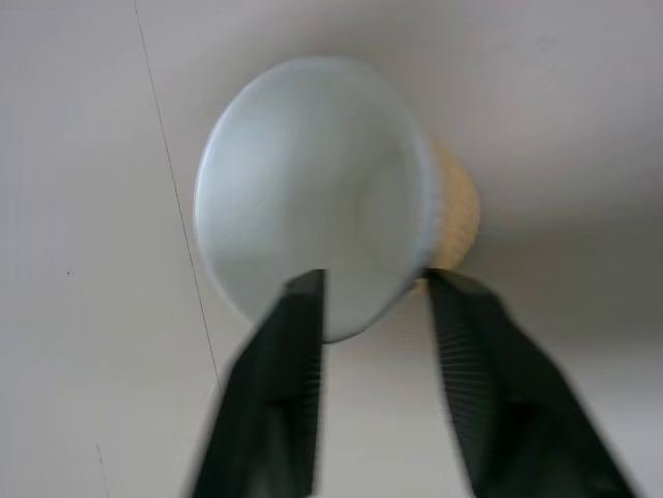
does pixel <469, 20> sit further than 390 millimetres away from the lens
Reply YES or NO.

NO

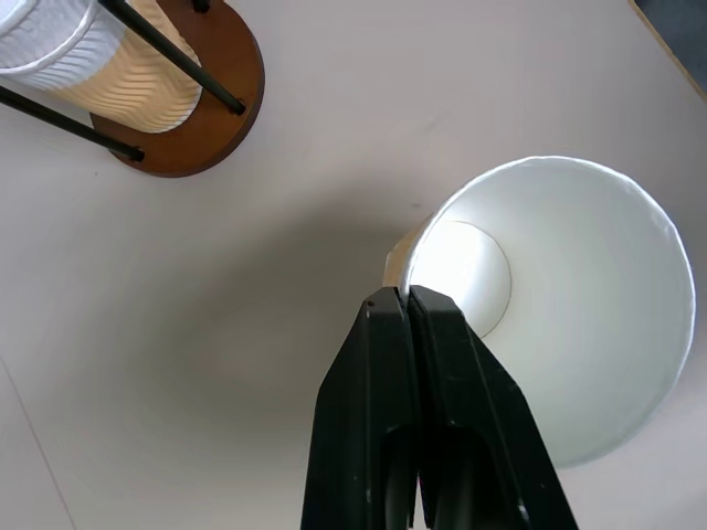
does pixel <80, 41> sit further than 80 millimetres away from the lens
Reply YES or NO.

YES

